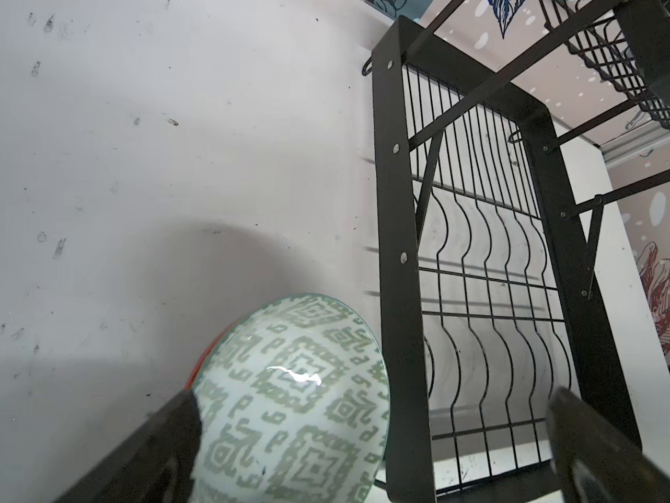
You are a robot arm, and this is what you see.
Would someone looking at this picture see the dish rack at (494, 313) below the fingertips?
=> no
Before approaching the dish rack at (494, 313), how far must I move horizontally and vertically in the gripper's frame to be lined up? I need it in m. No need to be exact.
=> 0.14 m right / 0.18 m down
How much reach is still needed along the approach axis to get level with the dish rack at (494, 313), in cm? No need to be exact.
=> about 23 cm
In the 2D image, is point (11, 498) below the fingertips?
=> yes
